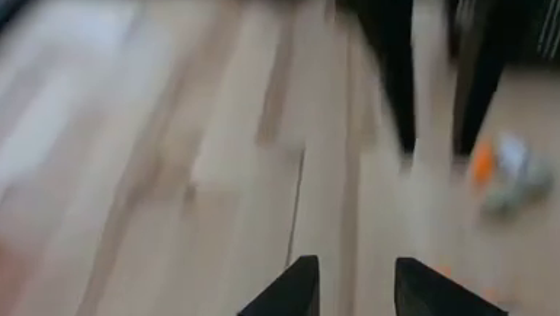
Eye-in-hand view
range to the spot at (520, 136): 370 millimeters.
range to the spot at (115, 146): 407 millimeters.
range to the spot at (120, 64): 495 millimeters.
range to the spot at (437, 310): 75 millimeters.
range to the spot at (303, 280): 89 millimeters.
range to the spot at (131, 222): 348 millimeters.
